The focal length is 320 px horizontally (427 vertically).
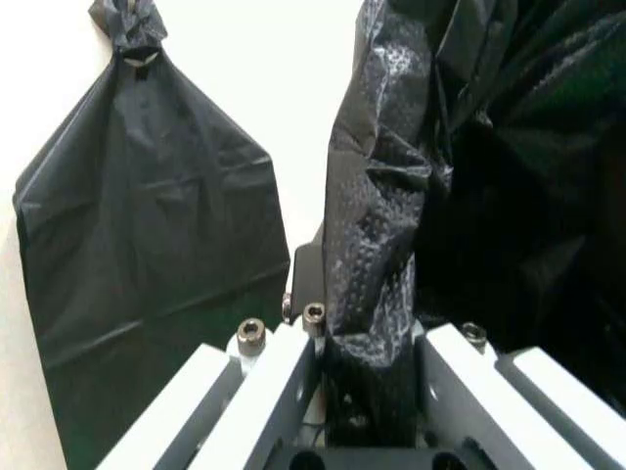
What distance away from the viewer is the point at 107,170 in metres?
0.340

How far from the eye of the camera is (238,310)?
442 mm

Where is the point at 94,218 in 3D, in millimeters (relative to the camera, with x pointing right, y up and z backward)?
(-230, 16, -330)

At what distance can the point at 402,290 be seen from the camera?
0.085m

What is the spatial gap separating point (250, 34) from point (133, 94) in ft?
0.636

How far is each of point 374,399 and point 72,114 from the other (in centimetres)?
38.9

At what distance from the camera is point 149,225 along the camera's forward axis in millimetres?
372

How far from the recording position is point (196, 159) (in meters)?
0.410

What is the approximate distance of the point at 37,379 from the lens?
342mm

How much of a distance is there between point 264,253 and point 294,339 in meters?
0.385

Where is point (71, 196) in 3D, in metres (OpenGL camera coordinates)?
(-0.243, 0.032, -0.315)

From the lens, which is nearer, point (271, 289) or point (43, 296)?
point (43, 296)

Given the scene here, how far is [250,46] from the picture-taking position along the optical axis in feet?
1.587

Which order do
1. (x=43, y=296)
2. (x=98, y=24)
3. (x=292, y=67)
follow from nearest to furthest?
(x=43, y=296) < (x=98, y=24) < (x=292, y=67)

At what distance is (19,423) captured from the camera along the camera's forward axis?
0.334m

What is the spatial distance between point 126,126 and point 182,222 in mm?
103

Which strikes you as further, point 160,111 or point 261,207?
point 261,207

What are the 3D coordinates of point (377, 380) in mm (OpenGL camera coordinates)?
(16, -27, -80)

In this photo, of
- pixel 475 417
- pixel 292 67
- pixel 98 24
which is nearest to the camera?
pixel 475 417

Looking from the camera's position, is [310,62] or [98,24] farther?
[310,62]

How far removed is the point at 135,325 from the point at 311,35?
43.7 cm

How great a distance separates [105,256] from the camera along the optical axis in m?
0.339

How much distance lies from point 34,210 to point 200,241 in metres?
0.165
